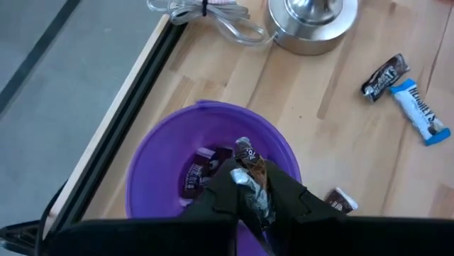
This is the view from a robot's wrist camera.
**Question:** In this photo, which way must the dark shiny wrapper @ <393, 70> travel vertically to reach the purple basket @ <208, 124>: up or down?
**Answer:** down

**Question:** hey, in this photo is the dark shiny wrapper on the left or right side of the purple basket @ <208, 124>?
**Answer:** right

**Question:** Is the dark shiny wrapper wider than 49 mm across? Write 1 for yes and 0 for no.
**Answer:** 0

